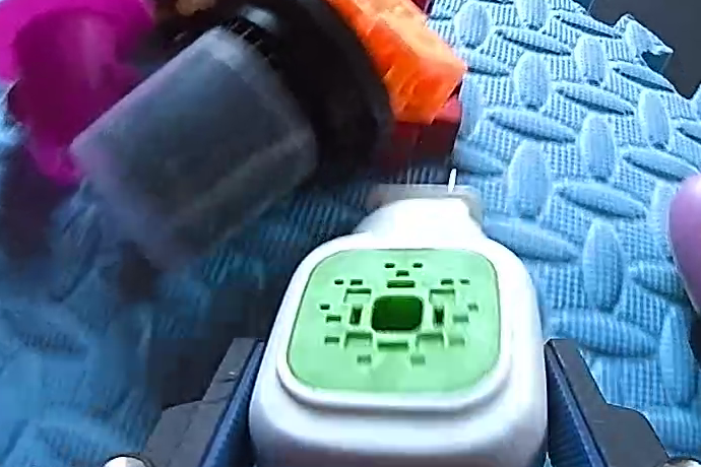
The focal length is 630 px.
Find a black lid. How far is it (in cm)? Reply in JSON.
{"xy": [317, 57], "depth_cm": 13.7}
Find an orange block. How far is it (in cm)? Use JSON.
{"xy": [419, 70], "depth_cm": 15.4}
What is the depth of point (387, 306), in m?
0.108
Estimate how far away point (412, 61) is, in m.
0.153
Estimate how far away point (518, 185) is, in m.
0.184
